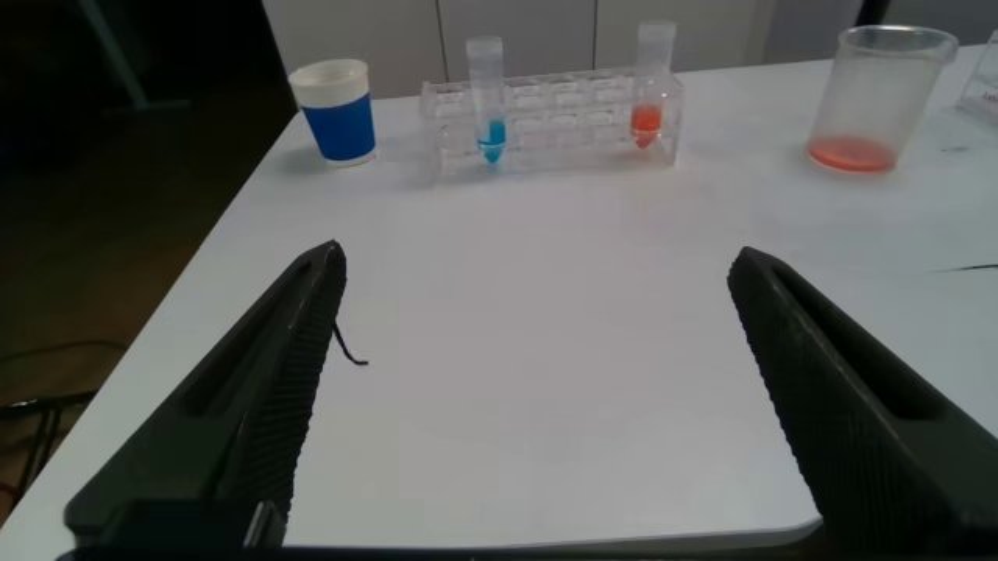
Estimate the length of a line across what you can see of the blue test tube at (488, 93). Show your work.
True size ≈ 11.0 cm
Edge pixels: (483, 38), (495, 162)
Size in the image = √((495 - 483)² + (162 - 38)²) = 125 px
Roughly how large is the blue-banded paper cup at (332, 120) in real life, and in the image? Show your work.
True size ≈ 10.7 cm
Edge pixels: (326, 62), (337, 165)
Size in the image = √((337 - 326)² + (165 - 62)²) = 104 px
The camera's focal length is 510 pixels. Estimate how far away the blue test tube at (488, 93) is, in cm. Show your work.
Depth = focal length × true size / size in the image = 510 × 11.0 / 125 = 44.9 cm
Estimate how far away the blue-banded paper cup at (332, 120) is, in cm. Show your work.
Depth = focal length × true size / size in the image = 510 × 10.7 / 104 = 52.5 cm
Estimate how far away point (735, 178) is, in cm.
45.9
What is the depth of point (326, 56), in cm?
126.4
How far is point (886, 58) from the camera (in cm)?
38.7
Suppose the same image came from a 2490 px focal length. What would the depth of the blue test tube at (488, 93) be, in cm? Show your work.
Depth = focal length × true size / size in the image = 2490 × 11.0 / 125 = 219.1 cm
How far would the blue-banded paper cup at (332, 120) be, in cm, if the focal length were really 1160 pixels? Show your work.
Depth = focal length × true size / size in the image = 1160 × 10.7 / 104 = 119.3 cm
